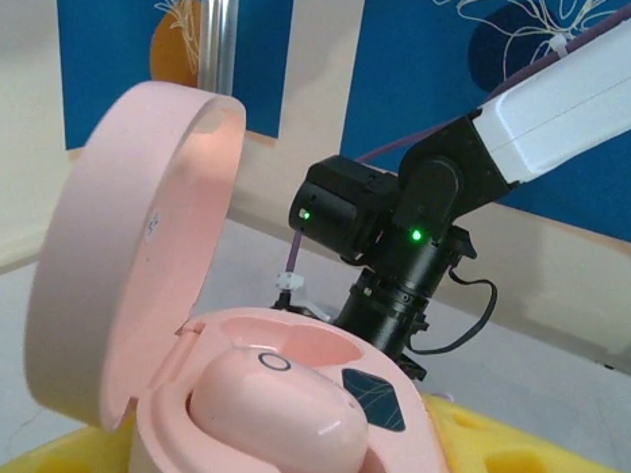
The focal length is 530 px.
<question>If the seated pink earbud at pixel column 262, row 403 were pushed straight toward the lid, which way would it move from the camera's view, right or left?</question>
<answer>left</answer>
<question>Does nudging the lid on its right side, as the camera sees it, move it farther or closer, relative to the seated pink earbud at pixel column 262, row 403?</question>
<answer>farther</answer>
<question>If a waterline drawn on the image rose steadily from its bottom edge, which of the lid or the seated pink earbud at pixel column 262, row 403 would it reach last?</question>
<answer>the lid</answer>
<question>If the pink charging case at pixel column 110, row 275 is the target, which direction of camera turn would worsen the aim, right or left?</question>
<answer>right</answer>
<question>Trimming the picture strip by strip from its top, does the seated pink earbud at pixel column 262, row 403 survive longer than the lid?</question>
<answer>yes</answer>
